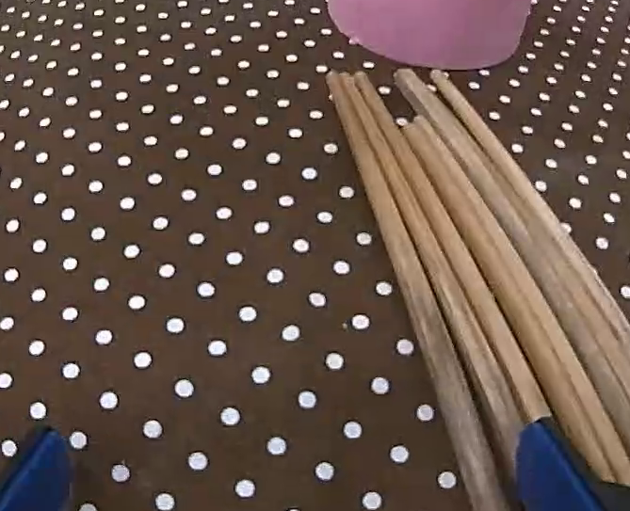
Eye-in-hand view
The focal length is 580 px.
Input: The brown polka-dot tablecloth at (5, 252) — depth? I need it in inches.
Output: 5.7 inches
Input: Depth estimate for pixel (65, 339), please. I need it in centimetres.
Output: 13.1 centimetres
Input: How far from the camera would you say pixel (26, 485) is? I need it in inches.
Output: 3.5 inches
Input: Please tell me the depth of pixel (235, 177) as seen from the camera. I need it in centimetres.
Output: 16.3 centimetres
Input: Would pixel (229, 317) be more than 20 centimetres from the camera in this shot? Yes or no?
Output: No
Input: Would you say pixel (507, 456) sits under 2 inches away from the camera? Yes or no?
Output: No
